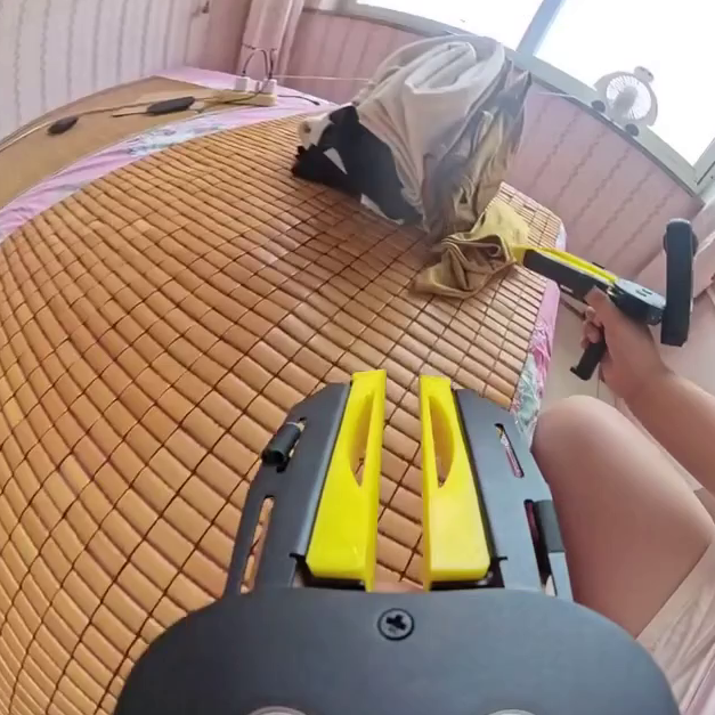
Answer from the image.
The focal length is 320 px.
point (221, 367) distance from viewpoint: 11.7 inches.
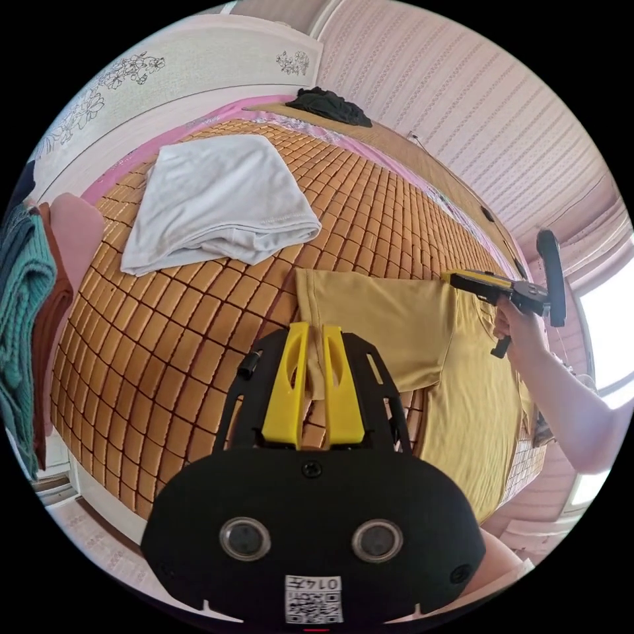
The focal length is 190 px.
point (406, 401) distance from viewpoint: 9.3 inches.
